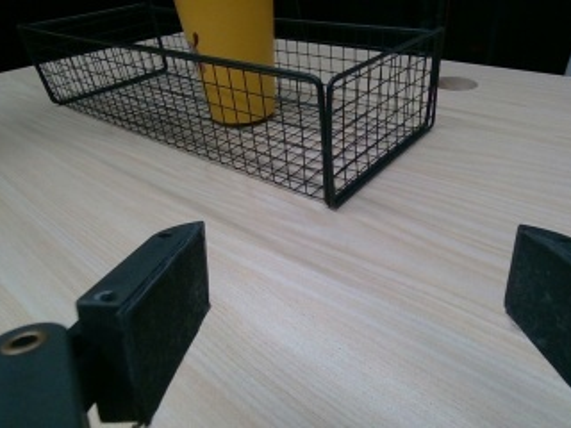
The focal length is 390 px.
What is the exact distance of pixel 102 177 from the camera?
29.6 cm

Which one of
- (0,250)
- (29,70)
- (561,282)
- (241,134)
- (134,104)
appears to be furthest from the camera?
(29,70)

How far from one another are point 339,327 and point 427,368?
0.038 meters

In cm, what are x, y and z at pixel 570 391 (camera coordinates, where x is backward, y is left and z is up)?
(-12.9, -10.1, -6.3)

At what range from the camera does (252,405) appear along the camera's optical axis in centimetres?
14.0

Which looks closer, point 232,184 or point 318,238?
point 318,238

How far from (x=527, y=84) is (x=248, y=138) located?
0.297 metres

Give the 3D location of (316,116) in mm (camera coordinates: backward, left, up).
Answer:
(-353, -29, 89)

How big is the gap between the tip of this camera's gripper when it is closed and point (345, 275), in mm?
81

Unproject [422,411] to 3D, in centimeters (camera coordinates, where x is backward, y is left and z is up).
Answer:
(-13.1, -4.8, -6.9)

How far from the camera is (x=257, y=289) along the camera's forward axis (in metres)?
0.187

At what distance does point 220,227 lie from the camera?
23.1 centimetres

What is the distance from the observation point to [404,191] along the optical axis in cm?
24.3

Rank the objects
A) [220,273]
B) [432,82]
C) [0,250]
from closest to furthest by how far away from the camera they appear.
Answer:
[220,273]
[0,250]
[432,82]

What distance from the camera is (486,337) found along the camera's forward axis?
15.1cm

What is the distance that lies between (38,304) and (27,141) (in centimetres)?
23.0

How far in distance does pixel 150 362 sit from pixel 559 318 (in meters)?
0.079

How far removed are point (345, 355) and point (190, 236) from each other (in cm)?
9.4

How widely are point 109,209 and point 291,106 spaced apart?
19.9 centimetres

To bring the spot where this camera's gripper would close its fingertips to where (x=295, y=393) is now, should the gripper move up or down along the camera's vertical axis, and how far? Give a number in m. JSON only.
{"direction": "down", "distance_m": 0.059}

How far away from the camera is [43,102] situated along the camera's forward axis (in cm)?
45.6

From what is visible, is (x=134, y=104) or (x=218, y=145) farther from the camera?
(x=134, y=104)

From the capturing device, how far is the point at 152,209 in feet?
0.835

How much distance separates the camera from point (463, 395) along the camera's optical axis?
0.437 ft

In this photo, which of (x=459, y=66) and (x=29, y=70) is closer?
(x=459, y=66)

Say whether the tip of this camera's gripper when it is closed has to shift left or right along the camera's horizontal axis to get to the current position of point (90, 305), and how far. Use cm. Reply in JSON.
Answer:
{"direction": "left", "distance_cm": 4.9}

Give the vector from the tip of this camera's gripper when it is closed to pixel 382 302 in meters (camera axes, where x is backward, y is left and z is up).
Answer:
(-0.061, -0.025, -0.033)
